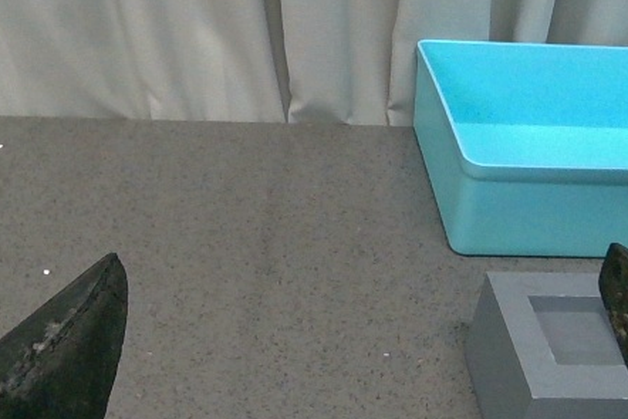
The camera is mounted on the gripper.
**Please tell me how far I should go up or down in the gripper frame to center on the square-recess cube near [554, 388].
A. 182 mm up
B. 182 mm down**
B.

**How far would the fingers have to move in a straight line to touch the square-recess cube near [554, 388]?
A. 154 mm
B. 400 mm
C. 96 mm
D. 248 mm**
D.

